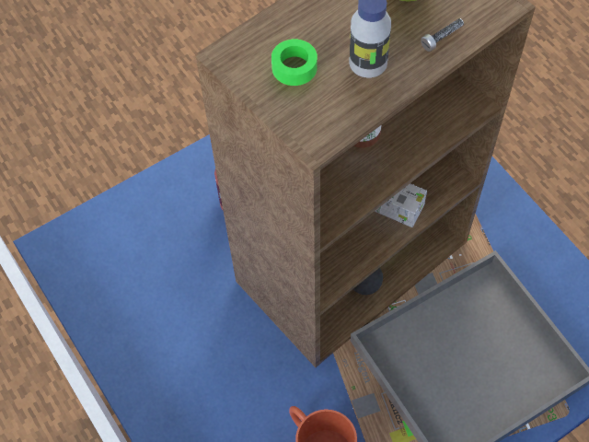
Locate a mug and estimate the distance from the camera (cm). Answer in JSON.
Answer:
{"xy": [322, 426], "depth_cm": 144.2}

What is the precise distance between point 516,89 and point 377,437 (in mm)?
1638

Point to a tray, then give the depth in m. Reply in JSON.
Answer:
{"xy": [471, 357], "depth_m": 1.510}

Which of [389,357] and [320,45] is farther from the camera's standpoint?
[389,357]

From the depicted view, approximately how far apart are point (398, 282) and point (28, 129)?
1587 mm

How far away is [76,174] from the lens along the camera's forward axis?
8.851 feet

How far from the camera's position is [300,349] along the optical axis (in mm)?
1517

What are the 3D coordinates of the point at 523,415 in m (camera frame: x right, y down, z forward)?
(0.360, 0.307, 1.461)

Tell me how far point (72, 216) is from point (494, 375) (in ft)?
2.55

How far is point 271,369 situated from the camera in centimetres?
151.4

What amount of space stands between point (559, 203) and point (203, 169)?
1.29 m

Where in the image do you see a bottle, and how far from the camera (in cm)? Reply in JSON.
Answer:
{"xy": [370, 38], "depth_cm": 99.7}

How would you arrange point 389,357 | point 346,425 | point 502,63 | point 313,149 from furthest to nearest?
point 389,357, point 346,425, point 502,63, point 313,149

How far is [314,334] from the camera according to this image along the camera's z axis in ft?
4.57

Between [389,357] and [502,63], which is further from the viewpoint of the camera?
[389,357]

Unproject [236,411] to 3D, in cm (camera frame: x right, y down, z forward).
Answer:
(-9.1, 30.1, 148.1)

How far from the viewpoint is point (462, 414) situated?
1464mm

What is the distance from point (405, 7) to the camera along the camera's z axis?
1105 mm

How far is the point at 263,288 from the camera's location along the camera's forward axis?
1.47 meters

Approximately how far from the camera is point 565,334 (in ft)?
5.02

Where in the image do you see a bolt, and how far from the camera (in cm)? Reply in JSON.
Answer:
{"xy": [438, 36], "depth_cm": 106.6}
